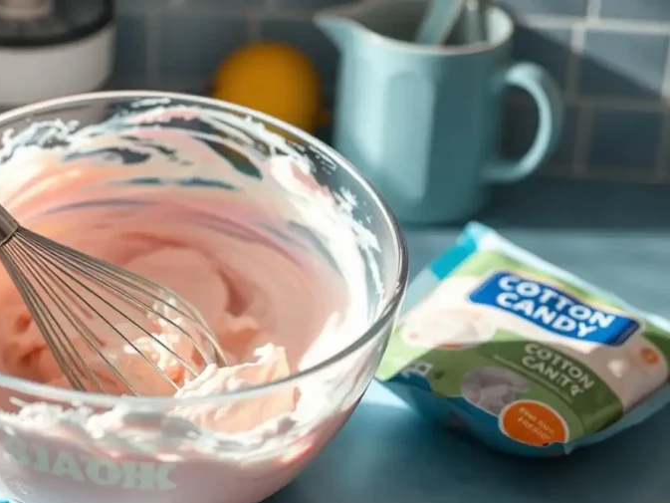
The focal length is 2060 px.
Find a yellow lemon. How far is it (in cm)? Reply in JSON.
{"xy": [272, 83], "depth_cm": 118.8}
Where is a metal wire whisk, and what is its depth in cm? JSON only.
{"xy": [38, 262], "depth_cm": 95.4}
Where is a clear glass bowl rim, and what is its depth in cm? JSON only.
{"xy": [114, 400], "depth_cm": 85.1}
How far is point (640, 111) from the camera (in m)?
1.218
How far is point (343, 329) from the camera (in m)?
0.995
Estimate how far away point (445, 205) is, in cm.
117.6
